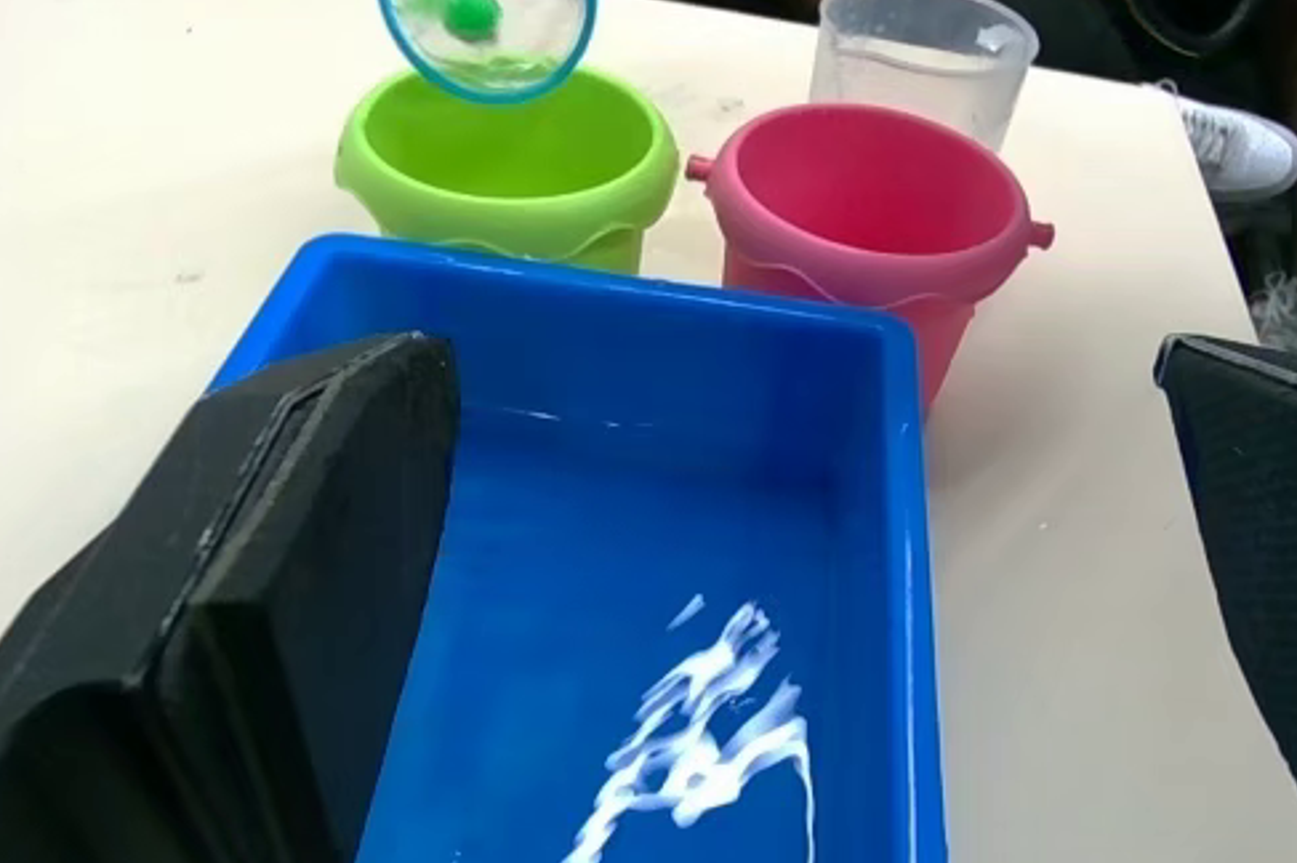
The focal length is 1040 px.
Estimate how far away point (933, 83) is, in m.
0.396
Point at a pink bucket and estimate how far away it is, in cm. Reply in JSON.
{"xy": [848, 203], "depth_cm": 39.0}
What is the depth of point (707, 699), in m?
0.283
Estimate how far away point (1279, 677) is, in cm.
8.1
